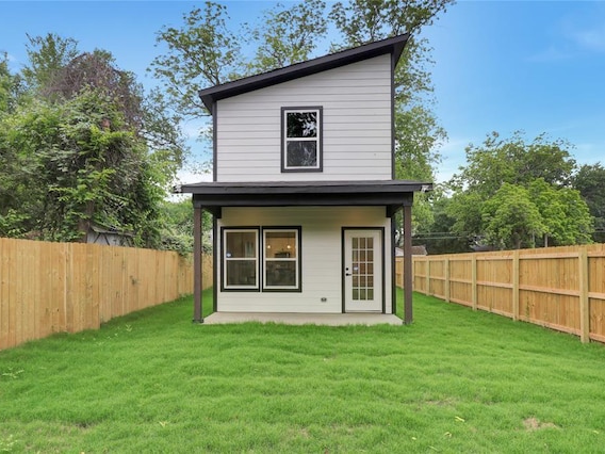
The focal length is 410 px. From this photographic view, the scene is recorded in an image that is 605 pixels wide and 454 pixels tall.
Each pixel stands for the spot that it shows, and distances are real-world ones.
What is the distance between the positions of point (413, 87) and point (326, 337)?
605 inches

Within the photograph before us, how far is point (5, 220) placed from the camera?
10.6 metres

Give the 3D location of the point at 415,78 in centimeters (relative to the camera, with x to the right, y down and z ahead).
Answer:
(521, -683, 1876)

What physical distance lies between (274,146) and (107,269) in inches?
181

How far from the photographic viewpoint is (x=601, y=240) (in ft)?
148

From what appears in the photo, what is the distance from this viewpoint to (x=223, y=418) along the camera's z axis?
3.58 metres

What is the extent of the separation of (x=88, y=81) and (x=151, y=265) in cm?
671

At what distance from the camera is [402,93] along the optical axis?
18.9 metres

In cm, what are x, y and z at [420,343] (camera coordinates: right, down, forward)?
(186, 185, 647)

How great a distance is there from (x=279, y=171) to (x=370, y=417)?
685 centimetres

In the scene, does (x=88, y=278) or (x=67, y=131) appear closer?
(x=88, y=278)

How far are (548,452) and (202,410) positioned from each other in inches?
111

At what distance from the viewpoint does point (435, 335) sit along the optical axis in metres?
7.16

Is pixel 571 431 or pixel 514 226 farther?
pixel 514 226

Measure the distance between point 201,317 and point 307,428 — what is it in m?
5.41

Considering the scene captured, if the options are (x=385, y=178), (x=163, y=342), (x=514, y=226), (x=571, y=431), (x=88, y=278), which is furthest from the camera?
(x=514, y=226)

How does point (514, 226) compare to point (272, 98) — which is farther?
point (514, 226)

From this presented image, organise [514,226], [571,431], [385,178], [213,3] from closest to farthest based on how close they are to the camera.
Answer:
[571,431] < [385,178] < [213,3] < [514,226]

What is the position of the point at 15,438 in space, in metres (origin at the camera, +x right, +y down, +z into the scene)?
(-2.33, 1.72, 3.27)

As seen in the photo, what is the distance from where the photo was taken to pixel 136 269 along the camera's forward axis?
1021 centimetres

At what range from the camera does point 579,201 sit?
3072 cm

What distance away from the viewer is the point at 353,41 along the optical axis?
61.9 feet

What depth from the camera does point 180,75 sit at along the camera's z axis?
18.9 meters
